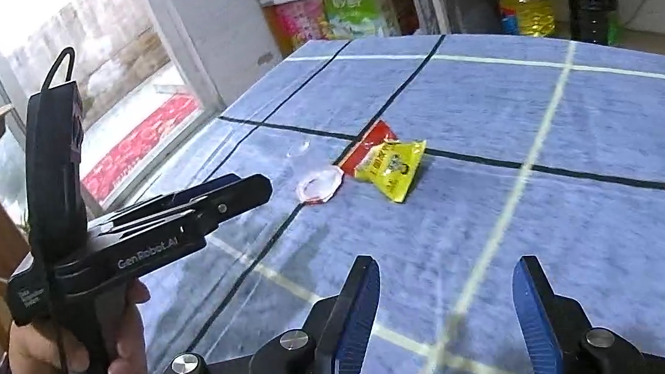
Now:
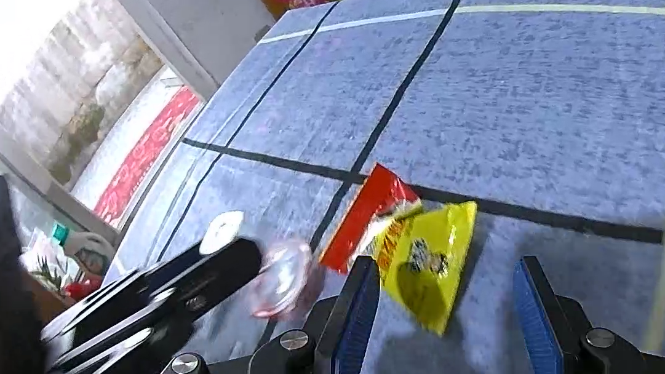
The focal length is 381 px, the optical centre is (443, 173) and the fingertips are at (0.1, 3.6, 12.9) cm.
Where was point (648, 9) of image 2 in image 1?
[550, 64]
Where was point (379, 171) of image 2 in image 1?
[378, 126]
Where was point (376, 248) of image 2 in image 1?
[373, 157]
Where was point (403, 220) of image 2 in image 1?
[390, 144]
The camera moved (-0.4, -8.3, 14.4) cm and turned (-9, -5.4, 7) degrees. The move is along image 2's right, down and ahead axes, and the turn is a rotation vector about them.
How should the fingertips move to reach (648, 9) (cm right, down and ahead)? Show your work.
Match in image 1: (550, 64)
Lens distortion: too large to triangulate
Estimated depth: about 20.2 cm
Right of the camera: about 13.2 cm
Down from the camera: about -10.6 cm
Offset = (right, down, depth) - fingertips = (13.2, -10.6, 20.2) - (0.1, 3.6, 12.9) = (13.1, -14.2, 7.3) cm
Between the fingers? no
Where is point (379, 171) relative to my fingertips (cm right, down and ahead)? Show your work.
Match in image 1: (378, 126)
Lens distortion: small
Corrected for the turn = (378, 126) rotated by (9, 5.4, -7) degrees = (404, 71)
Shift in y = 71 - 171 = -100 px
Pixels from centre = 71 - 173 = -102 px
Depth = (focal length * move down - pixels from centre * move ahead) / shift = (381 * (-8.3) - (-102) * 14.4) / (-100) = (-3162.3 - (-1468.8)) / (-100) = -1693.5 / (-100) = 16.9 cm
Right of the camera = (x - centre x) * depth / focal length = (379 - 443) * 16.9 / 381 = -2.8 cm
Down from the camera = (y - centre y) * depth / focal length = (171 - 173) * 16.9 / 381 = -0.1 cm
Offset = (right, down, depth) - fingertips = (-2.8, -0.1, 16.9) - (0.1, 3.6, 12.9) = (-2.9, -3.7, 4.0) cm
Between the fingers? no
